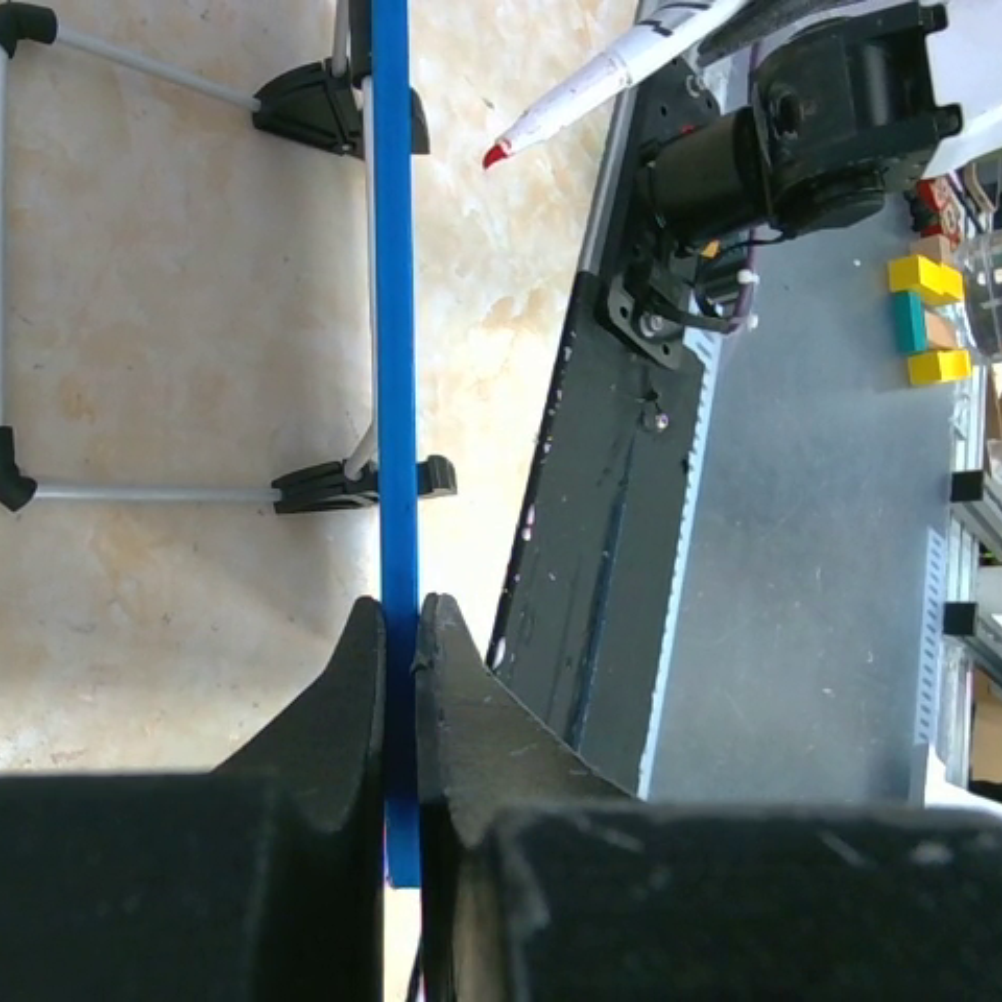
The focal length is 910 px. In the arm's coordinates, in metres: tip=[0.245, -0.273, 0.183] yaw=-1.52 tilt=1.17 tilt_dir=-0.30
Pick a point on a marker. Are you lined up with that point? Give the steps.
Marker: at (643, 57)
Where the gripper would land if lowered straight down: (63, 634)
Error right in the picture ≈ 0.046 m
Error up in the picture ≈ 0.115 m
Picture right, in the arm's axes = (cos(yaw), sin(yaw)) = (cos(-1.52), sin(-1.52)) = (0.051, -0.999)
Picture up, in the arm's axes = (-sin(yaw), cos(yaw)) = (0.999, 0.051)
Move = error right * picture right + error up * picture up = 0.046 * (0.051, -0.999) + 0.115 * (0.999, 0.051) = (0.117, -0.040) m
Target = tip + move = (0.245, -0.273) + (0.117, -0.040) = (0.362, -0.313) m
Distance to move = sqrt(0.117^2 + (-0.040)^2) = 0.124 m
Lined up (within 0.02 m)? 0.124 >= 0.02, so no
